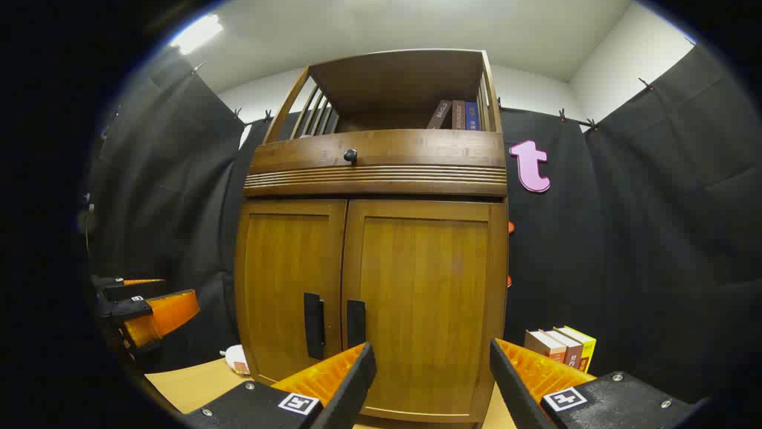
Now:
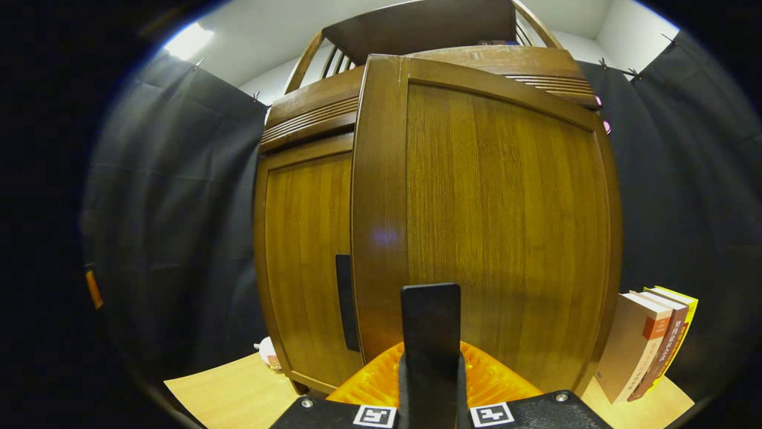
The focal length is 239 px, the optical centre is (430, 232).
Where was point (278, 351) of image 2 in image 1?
[248, 359]
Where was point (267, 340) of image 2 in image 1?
[236, 349]
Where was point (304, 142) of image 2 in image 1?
[283, 198]
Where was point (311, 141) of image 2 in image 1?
[288, 199]
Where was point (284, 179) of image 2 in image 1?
[263, 224]
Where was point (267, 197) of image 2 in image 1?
[248, 236]
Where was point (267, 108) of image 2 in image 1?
[246, 127]
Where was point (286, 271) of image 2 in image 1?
[262, 297]
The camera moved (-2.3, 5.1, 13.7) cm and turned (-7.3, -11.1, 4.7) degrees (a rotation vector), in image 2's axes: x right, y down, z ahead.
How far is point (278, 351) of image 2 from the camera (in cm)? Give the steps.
Same point in image 1: (248, 359)
Lens distortion: too large to triangulate
Estimated depth ≈ 37.1 cm
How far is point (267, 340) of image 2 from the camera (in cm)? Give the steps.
Same point in image 1: (236, 349)
Lens distortion: too large to triangulate
Estimated depth ≈ 52.2 cm
